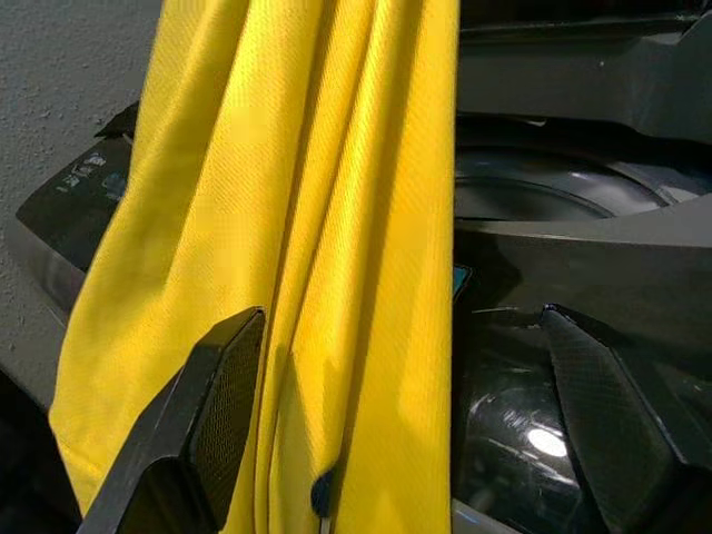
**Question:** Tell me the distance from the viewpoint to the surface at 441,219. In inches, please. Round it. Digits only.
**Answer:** 4

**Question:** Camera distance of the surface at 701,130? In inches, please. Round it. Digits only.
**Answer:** 13

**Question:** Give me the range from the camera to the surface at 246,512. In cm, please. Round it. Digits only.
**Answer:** 12

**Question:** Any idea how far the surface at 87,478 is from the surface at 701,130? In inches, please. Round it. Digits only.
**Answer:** 16

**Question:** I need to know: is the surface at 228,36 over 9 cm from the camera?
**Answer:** yes

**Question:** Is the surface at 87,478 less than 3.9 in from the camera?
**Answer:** no

